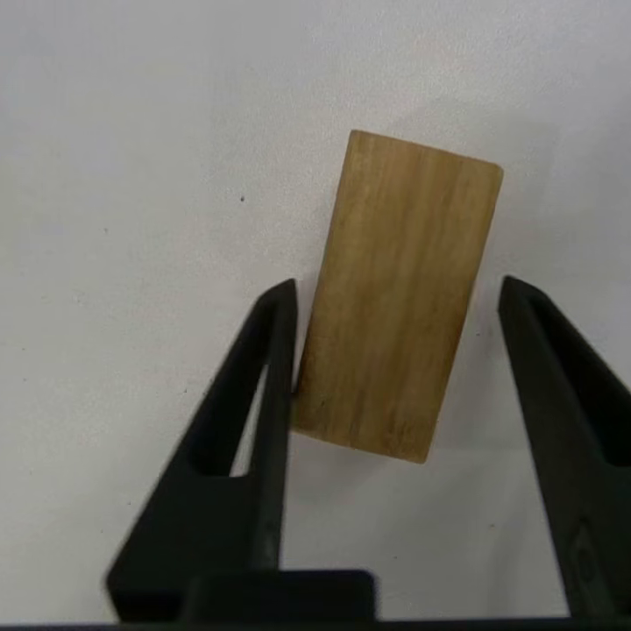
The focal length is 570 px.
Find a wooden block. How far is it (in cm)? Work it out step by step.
Position in the image: (419, 191)
Edges: (353, 446), (428, 147)
Apparent size = √((428 - 353)² + (446 - 147)²) = 308 px
True size ≈ 5.8 cm
Depth = focal length · true size / apparent size = 570 · 5.8 / 308 = 10.7 cm
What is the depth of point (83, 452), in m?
0.147
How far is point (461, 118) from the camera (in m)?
0.127
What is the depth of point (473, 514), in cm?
14.3
